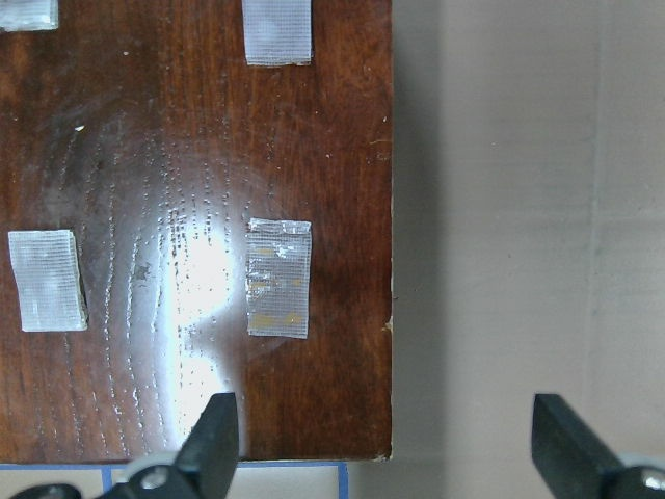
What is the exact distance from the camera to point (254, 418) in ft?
0.84

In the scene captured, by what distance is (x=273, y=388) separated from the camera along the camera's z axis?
253mm

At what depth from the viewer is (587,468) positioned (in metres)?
0.11

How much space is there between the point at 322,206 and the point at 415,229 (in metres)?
0.23

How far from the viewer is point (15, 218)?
23.9cm

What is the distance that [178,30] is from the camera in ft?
0.75

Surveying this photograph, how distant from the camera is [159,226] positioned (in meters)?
0.24

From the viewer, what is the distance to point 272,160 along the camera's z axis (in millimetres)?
237

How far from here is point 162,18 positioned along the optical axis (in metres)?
0.23

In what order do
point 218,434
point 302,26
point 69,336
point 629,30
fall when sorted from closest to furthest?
point 218,434 → point 302,26 → point 69,336 → point 629,30

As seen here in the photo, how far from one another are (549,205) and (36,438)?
1.432 ft

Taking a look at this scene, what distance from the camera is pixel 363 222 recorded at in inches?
9.48

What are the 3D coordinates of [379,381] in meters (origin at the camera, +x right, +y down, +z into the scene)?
(0.023, 0.068, 0.253)

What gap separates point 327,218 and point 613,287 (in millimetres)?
358

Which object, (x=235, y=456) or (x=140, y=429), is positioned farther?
(x=140, y=429)

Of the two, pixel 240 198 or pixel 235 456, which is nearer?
pixel 235 456

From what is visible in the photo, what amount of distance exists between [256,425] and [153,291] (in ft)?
0.29

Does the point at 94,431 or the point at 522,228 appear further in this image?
the point at 522,228

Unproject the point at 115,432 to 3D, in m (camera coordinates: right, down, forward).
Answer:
(-0.116, 0.096, 0.255)

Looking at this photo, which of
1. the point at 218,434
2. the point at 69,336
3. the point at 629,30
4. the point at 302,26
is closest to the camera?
the point at 218,434

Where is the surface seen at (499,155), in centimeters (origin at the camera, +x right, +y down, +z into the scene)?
(15.3, -8.9, 44.9)

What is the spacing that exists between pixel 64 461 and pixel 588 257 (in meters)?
0.45

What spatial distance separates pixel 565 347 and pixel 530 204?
0.478 ft
